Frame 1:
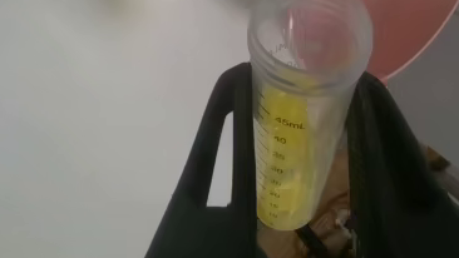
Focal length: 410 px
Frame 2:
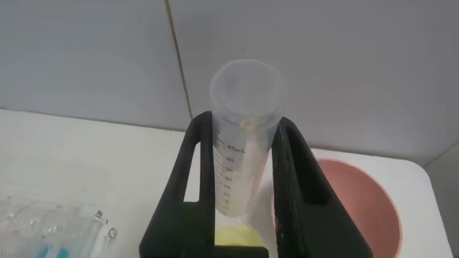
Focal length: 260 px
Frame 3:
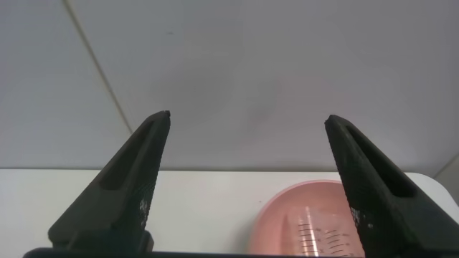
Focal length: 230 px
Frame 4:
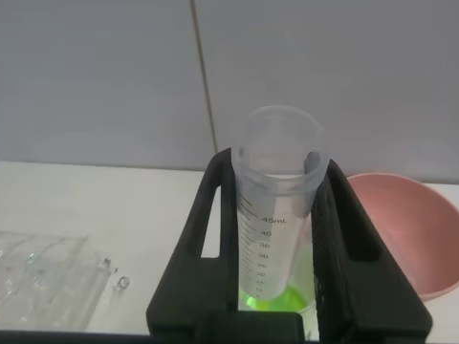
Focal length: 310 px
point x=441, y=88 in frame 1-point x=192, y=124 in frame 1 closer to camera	point x=192, y=124 in frame 1
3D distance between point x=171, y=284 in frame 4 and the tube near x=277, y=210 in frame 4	4.8cm
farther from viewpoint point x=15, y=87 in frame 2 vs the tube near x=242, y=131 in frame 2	point x=15, y=87 in frame 2
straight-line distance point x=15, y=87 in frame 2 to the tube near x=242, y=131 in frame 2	51.4cm
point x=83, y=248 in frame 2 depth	34.6cm
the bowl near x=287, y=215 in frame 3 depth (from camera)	23.2cm
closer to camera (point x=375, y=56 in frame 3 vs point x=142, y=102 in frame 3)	point x=375, y=56 in frame 3
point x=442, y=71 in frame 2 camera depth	28.7cm
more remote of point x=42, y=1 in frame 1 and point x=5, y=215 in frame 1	point x=5, y=215 in frame 1
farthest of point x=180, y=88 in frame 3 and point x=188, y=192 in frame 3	point x=188, y=192 in frame 3
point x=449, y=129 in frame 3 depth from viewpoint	25.6cm
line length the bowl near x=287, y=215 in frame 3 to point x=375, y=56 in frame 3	16.6cm
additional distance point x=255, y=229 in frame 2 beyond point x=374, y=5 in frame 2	12.6cm
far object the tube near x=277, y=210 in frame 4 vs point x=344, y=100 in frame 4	point x=344, y=100 in frame 4
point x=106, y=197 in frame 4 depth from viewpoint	47.3cm
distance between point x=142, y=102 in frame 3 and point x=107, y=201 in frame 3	19.3cm
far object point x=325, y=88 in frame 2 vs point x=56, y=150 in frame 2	point x=56, y=150 in frame 2
